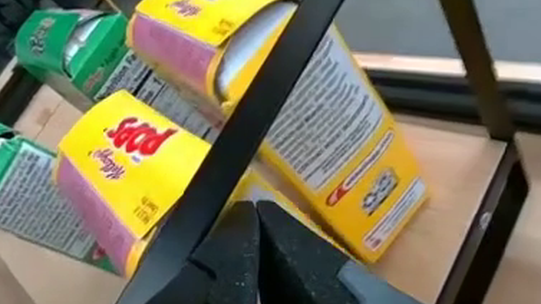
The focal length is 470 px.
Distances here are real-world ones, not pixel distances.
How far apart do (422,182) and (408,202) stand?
0.011 metres

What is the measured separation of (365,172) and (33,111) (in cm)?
55.8

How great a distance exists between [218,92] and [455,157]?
0.138 m

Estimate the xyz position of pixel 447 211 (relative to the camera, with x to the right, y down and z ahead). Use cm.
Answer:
(7.5, 2.5, 21.1)

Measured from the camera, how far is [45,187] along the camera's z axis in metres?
0.196

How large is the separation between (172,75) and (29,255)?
0.277m

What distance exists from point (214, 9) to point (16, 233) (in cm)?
13.5

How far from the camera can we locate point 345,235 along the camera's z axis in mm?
186

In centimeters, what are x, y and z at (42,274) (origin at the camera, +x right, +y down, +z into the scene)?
(-16.9, 9.1, 32.9)

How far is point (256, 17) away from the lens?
0.126m

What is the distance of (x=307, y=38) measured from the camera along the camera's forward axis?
0.335ft

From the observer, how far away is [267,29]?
125 mm

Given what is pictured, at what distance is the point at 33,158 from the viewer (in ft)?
0.623

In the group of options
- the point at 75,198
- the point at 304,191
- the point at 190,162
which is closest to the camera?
the point at 190,162

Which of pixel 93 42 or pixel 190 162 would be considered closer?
pixel 190 162

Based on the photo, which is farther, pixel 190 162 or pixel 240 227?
pixel 190 162

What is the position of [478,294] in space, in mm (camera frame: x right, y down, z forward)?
(93, 64, 224)

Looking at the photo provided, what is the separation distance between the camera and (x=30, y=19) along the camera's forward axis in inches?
8.86

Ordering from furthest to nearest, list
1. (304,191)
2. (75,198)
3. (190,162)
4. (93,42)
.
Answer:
(93,42) > (304,191) > (75,198) > (190,162)

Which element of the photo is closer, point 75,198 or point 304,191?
point 75,198

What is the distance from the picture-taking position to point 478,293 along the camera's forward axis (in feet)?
0.734

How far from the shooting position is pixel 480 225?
0.691 feet

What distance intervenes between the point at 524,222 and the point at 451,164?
0.050 m
